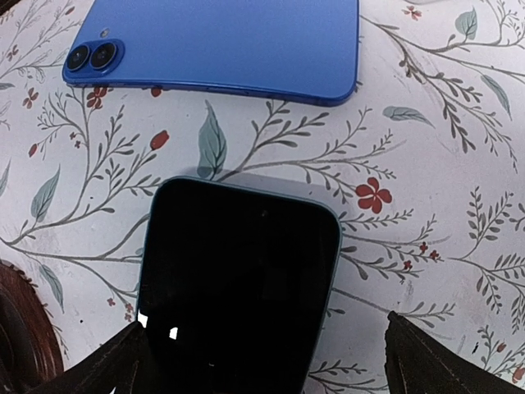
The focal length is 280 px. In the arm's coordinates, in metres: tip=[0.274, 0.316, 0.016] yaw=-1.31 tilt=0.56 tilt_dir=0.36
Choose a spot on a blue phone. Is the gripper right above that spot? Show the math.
Blue phone: at (290, 49)
Where the gripper would land: (267, 338)
Error right in the picture: about 0.013 m
Error up in the picture: about 0.112 m
Picture right, in the arm's axes = (cos(yaw), sin(yaw)) = (cos(-1.31), sin(-1.31)) = (0.258, -0.966)
Picture up, in the arm's axes = (-sin(yaw), cos(yaw)) = (0.966, 0.258)
Move = error right * picture right + error up * picture up = 0.013 * (0.258, -0.966) + 0.112 * (0.966, 0.258) = (0.112, 0.016) m
Goal = tip + move = (0.274, 0.316) + (0.112, 0.016) = (0.386, 0.332) m
Length of the move = sqrt(0.112^2 + 0.016^2) = 0.113 m
Lined up (within 0.02 m)? 0.113 >= 0.02, so no
